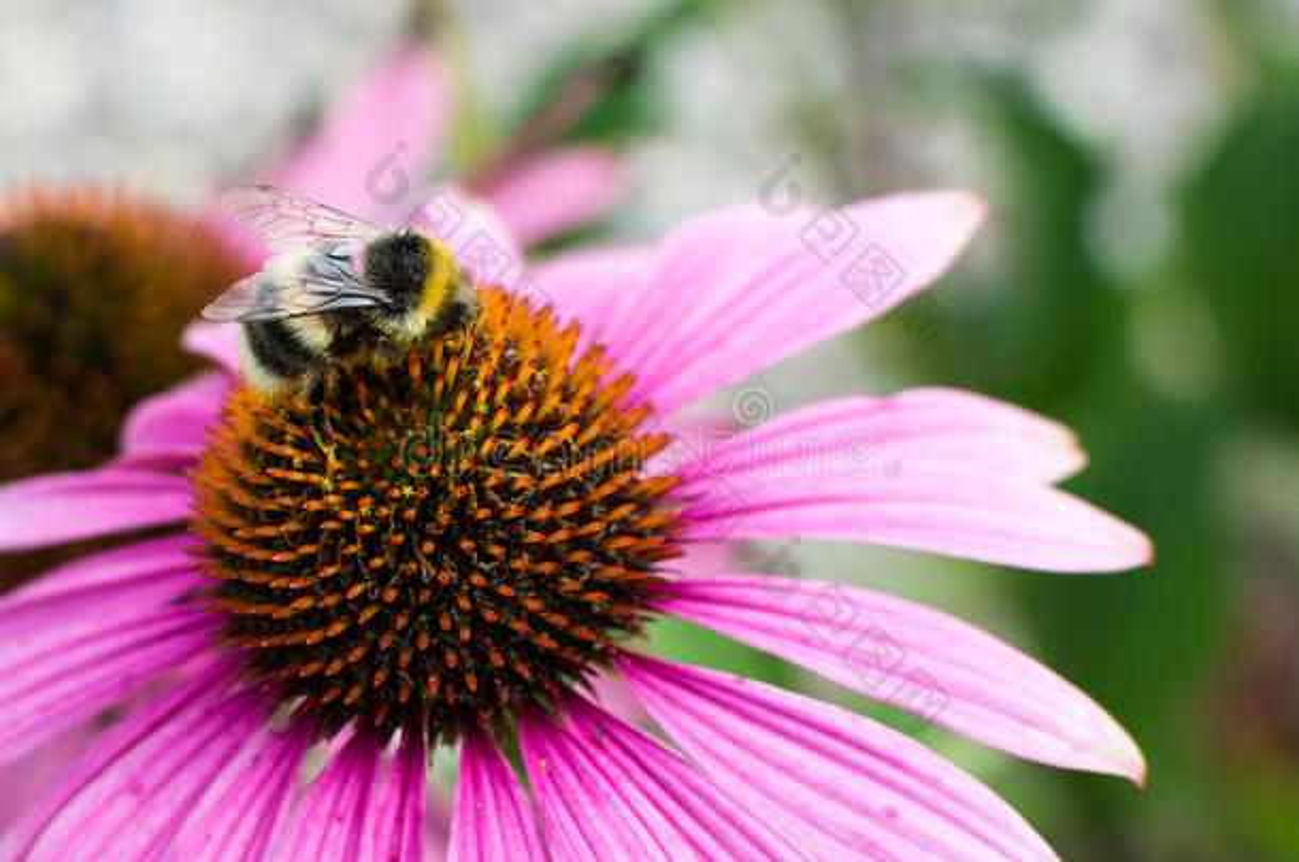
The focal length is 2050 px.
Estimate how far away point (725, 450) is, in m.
0.150
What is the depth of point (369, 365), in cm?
14.0
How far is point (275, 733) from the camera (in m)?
0.144
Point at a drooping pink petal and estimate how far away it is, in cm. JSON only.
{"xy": [914, 665], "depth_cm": 13.3}
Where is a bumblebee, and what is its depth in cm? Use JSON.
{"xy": [335, 294], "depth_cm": 13.5}
